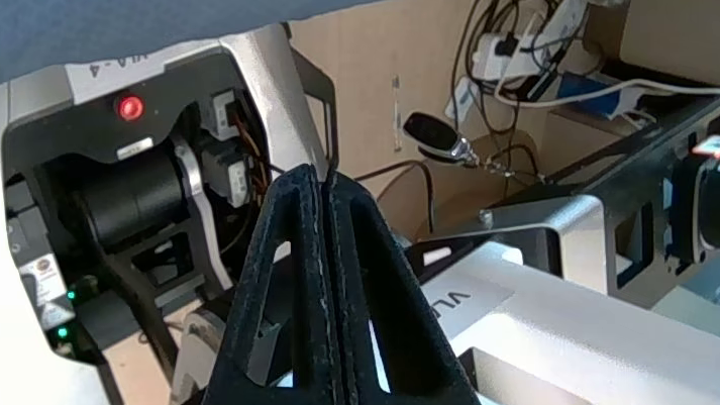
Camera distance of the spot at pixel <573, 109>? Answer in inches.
66
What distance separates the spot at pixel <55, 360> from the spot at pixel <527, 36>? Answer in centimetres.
114
